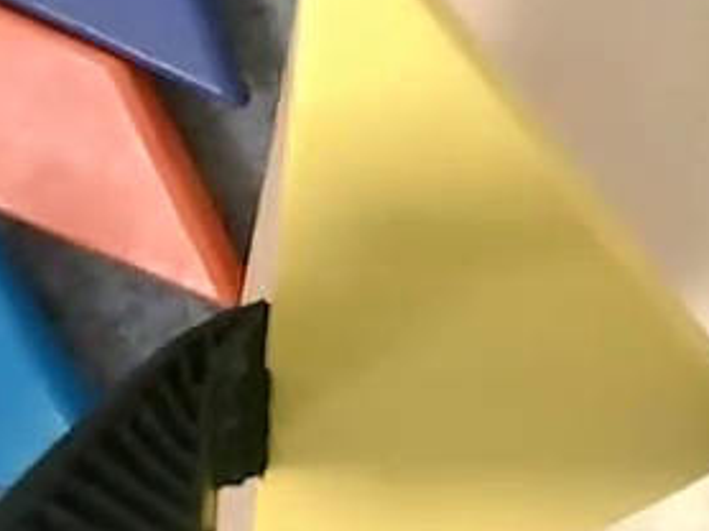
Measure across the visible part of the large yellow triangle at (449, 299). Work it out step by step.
Actual size ~ 4.1 cm
Opposite edges: (271, 285), (693, 319)
Size in pixels = sqrt((693 - 271)**2 + (319 - 285)**2) = 423 px
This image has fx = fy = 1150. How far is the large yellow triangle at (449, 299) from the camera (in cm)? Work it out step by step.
Depth = focal length * actual size / size in pixels = 1150 * 4.1 / 423 = 11.1 cm
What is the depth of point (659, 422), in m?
0.12
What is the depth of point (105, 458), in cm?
9.9
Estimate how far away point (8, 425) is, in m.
0.15
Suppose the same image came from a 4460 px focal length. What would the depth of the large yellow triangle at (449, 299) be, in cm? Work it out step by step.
Depth = focal length * actual size / size in pixels = 4460 * 4.1 / 423 = 43.2 cm
